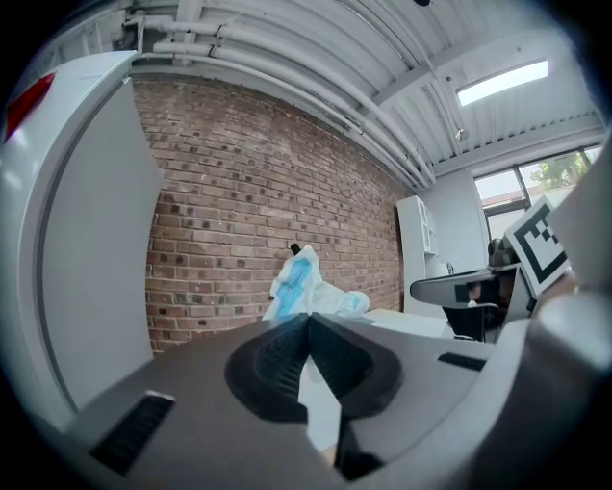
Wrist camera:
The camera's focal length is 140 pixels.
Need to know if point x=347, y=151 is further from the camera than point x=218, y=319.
yes
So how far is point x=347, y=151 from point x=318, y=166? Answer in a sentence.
The segment joining point x=347, y=151 and point x=318, y=166 has a length of 20.3 in.
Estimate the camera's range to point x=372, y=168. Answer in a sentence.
The depth of point x=372, y=168 is 58.9 in.
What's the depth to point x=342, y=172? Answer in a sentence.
From the viewpoint of this photo, point x=342, y=172 is 46.1 in away.
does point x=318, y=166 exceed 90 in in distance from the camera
no
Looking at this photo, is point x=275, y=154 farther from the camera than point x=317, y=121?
no
